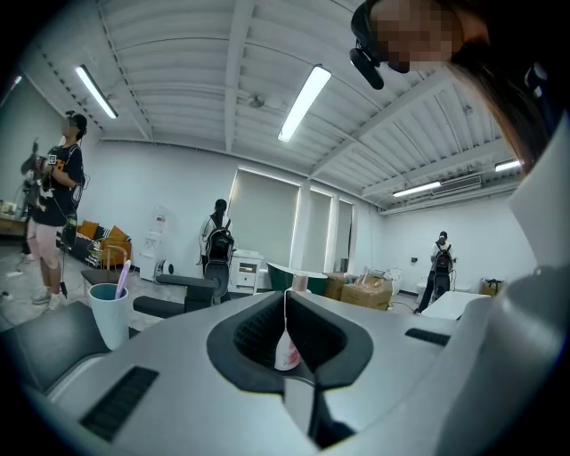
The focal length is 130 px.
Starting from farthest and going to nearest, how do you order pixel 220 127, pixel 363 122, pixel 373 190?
pixel 373 190 > pixel 220 127 > pixel 363 122

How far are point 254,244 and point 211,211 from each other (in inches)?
47.57

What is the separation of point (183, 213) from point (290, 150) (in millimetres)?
2702

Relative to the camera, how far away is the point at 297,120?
5.110ft

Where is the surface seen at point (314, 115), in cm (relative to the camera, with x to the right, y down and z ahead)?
(41.9, -158.7, 159.6)

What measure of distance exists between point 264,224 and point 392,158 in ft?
10.618

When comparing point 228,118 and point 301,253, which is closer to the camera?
point 228,118

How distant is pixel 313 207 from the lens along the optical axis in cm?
366.7

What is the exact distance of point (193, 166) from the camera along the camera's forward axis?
2591 mm

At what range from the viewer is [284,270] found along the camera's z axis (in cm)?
241.3

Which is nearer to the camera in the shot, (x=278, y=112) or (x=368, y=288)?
(x=278, y=112)

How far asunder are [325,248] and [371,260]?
1939mm

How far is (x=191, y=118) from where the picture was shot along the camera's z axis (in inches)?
73.08

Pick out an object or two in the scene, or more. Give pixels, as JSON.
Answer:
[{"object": "blue tumbler", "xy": [107, 313]}, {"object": "pink bottle", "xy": [287, 354]}]

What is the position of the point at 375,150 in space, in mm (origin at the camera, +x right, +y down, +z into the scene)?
(1802, -1504, 2211)

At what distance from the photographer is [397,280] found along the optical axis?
10.780 feet

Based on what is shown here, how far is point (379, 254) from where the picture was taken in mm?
4280

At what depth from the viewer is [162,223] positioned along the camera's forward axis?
2158mm
